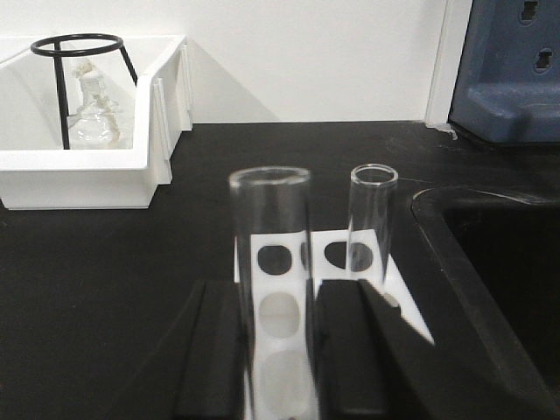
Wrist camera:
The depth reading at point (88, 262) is 33.4 centimeters.
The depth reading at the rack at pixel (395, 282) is 29.8 centimeters.
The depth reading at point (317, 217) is 38.9 centimeters.
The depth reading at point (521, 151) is 49.4 centimeters.
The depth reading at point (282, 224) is 9.9 centimeters.
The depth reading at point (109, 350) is 26.5 centimeters.
